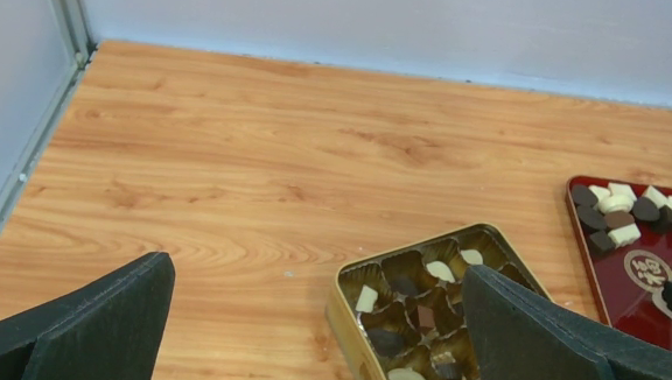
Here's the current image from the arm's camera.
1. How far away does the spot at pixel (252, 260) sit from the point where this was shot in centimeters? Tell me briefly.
Approximately 50.1 centimetres.
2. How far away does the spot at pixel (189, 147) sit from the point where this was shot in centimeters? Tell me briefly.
Approximately 58.8 centimetres.
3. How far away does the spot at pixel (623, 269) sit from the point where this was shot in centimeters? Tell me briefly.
Approximately 55.7 centimetres.
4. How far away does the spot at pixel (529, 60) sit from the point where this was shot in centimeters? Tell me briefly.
Approximately 74.2 centimetres.
